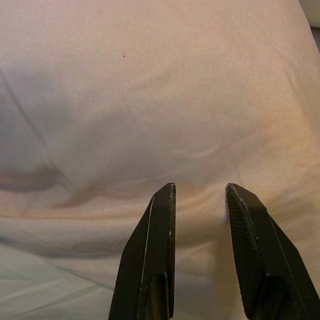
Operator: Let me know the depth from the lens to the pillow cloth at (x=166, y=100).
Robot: Close to 11.2 cm.
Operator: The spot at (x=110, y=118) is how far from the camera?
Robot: It's roughly 11.5 cm from the lens.
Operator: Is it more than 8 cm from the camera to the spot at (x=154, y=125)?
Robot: Yes.
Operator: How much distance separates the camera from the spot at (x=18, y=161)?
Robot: It's roughly 14.3 cm from the lens.
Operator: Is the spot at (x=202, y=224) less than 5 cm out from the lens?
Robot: No.
